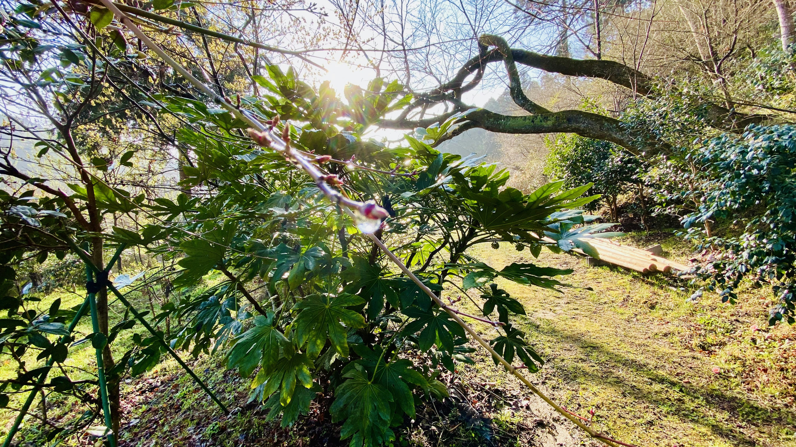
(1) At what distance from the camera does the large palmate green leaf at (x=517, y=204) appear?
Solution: It's roughly 111.0 centimetres from the lens.
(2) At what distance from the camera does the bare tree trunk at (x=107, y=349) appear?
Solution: It's roughly 120.2 centimetres from the lens.
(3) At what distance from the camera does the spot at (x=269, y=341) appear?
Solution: It's roughly 107.9 centimetres from the lens.
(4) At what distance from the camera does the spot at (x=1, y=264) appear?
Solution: It's roughly 106.6 centimetres from the lens.
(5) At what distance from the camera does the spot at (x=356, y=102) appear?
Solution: It's roughly 130.5 centimetres from the lens.
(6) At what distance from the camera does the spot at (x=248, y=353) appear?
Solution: It's roughly 105.6 centimetres from the lens.
